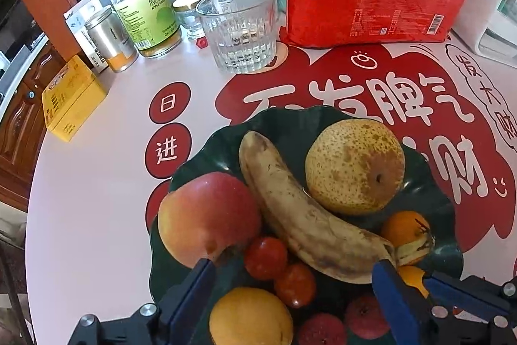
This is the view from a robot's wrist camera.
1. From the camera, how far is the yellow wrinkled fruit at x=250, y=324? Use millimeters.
I'd say 116 mm.
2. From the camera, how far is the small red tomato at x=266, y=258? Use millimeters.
I'd say 142 mm.
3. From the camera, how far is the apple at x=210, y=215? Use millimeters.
I'd say 126 mm.
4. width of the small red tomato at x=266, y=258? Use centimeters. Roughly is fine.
My estimate is 3 cm.
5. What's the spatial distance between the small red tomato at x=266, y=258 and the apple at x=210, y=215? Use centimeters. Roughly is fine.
Just about 4 cm.
